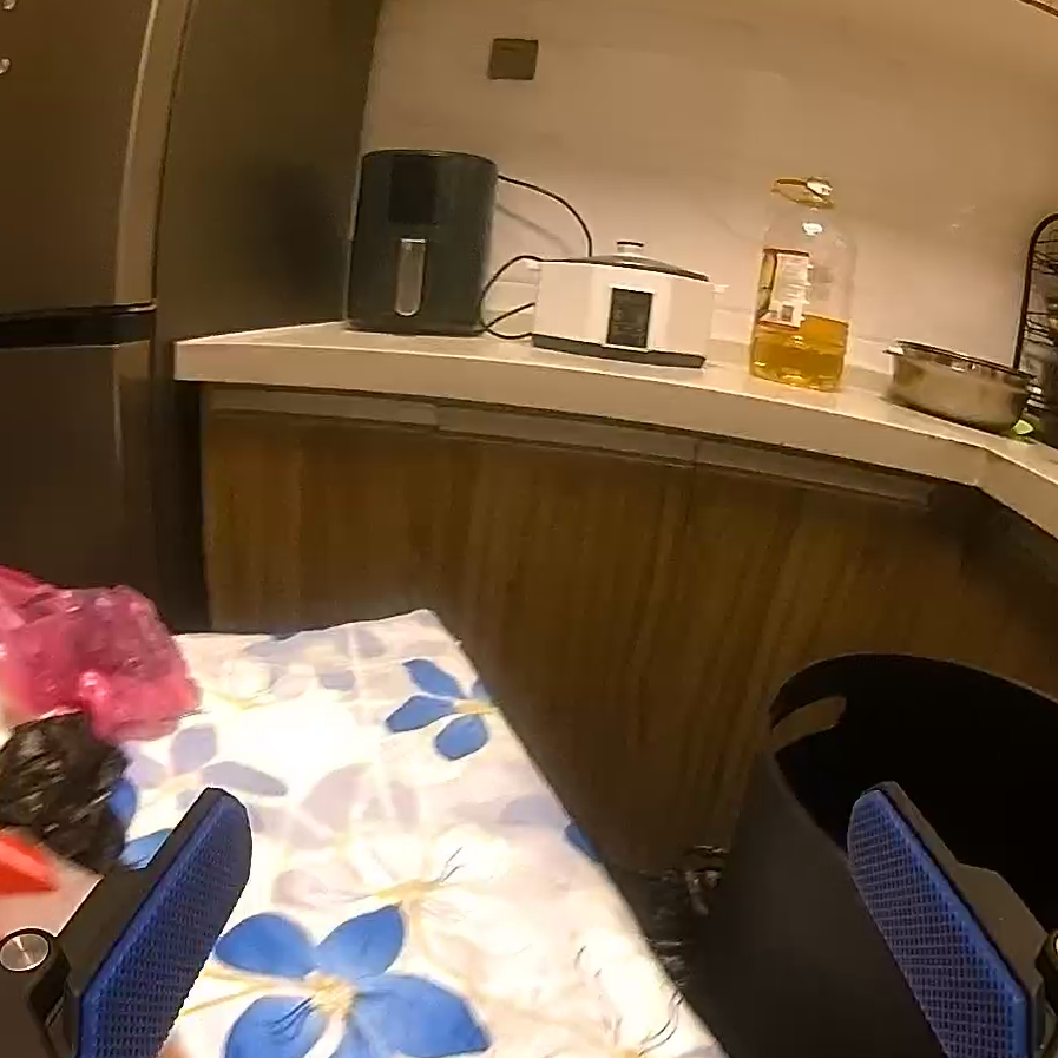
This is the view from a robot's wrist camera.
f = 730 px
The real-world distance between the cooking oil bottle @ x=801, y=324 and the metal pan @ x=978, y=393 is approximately 12.6 inches.
